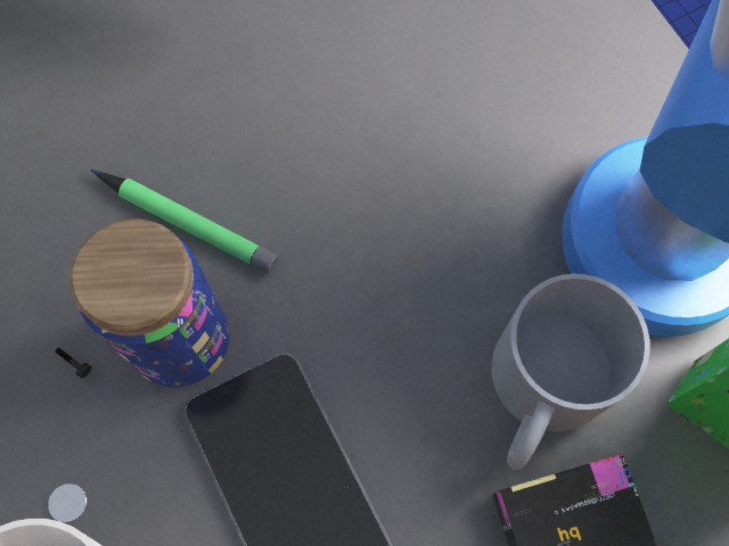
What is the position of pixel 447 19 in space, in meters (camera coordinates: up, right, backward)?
(0.188, 0.061, -0.657)

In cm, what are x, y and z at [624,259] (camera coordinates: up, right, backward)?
(0.8, 16.5, -55.9)

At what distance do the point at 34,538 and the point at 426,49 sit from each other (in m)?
0.412

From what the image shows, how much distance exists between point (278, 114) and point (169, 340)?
0.222m

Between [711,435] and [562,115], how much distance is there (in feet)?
0.795

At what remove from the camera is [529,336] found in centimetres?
57.4

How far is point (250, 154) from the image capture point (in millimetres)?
620

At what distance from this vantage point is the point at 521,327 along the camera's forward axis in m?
0.576

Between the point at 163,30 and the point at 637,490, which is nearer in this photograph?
the point at 637,490

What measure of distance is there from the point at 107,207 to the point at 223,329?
0.427ft

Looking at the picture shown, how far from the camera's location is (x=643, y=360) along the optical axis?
1.620 feet

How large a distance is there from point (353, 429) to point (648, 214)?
0.222 meters

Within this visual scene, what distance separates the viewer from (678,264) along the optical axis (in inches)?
20.79

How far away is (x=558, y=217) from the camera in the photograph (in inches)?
23.85

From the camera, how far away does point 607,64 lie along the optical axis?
646mm

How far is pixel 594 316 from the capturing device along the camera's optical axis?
555mm

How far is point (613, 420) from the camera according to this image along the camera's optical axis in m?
0.560

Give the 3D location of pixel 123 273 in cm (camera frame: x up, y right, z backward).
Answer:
(0.0, -12.0, -45.0)

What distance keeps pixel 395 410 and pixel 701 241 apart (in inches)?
8.31
